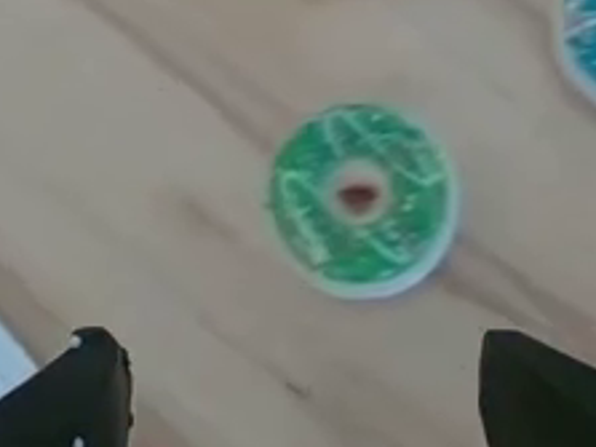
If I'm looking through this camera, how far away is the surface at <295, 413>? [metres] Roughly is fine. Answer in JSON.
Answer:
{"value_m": 0.23}
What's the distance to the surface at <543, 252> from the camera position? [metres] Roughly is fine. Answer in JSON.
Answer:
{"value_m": 0.23}
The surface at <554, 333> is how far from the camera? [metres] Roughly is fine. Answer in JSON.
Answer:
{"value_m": 0.22}
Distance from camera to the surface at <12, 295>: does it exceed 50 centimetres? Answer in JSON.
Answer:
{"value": false}
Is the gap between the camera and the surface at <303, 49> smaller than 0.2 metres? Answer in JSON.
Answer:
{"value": false}
